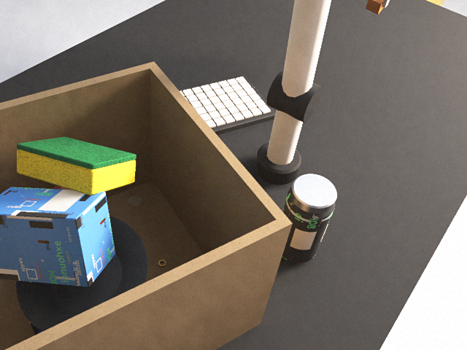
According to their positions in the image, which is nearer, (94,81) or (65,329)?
(65,329)

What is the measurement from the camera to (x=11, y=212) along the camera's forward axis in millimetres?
483

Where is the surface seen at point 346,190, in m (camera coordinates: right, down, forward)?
(0.189, 0.026, 0.831)

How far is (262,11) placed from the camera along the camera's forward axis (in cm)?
120.2

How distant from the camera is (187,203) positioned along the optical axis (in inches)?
27.47

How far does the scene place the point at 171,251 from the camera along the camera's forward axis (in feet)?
2.332

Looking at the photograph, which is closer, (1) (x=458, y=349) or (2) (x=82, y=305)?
(2) (x=82, y=305)

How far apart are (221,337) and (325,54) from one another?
71.8cm

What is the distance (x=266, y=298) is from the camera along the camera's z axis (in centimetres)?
60.0

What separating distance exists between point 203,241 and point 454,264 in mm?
1510

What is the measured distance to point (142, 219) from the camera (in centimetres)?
74.3

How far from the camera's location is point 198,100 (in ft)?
3.043

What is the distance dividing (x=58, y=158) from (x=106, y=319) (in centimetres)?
19.0

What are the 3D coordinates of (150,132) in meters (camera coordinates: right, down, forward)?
(-0.120, -0.062, 0.719)

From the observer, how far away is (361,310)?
2.238 feet

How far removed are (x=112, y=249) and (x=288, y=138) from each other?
1.117ft

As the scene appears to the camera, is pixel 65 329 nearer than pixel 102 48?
Yes
